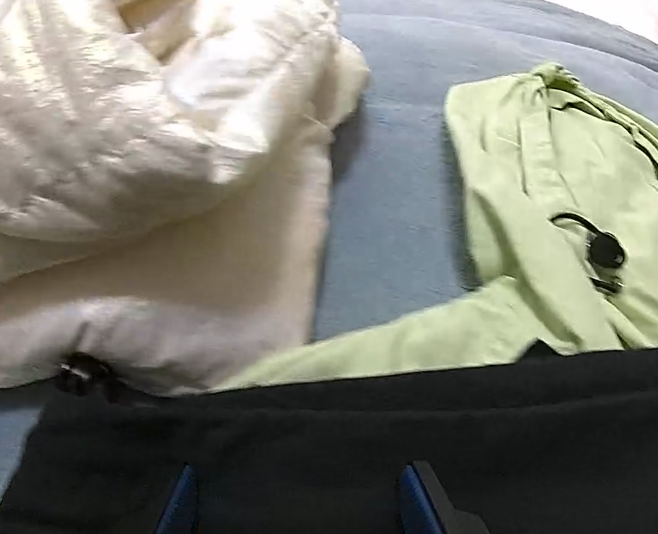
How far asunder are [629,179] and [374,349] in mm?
224

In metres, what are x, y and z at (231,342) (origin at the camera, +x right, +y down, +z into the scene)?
(-0.028, 0.022, 0.130)

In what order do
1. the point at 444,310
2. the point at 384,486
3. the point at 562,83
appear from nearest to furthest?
the point at 384,486, the point at 444,310, the point at 562,83

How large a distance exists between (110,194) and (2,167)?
0.027m

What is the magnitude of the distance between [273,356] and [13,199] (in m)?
0.085

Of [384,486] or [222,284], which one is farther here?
[222,284]

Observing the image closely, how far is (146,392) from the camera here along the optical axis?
0.135 m

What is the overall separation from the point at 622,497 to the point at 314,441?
9.1 centimetres

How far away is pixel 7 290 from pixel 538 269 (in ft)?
0.572

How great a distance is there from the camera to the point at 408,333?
146 mm

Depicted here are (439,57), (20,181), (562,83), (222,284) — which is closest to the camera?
(20,181)

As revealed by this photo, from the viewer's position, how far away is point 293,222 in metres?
0.146

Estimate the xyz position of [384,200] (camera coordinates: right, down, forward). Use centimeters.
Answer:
(2.9, -3.5, 23.3)

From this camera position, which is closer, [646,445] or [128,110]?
[128,110]

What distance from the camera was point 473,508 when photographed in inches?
3.96

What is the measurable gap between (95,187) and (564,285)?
14.9cm

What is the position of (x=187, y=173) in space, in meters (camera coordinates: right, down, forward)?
(-0.028, -0.020, 0.089)

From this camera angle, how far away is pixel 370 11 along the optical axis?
0.609m

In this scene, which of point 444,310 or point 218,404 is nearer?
point 218,404

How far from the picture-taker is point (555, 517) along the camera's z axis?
0.097m

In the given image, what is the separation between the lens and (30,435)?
4.42 inches

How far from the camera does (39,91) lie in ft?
0.270

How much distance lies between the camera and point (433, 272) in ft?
0.639
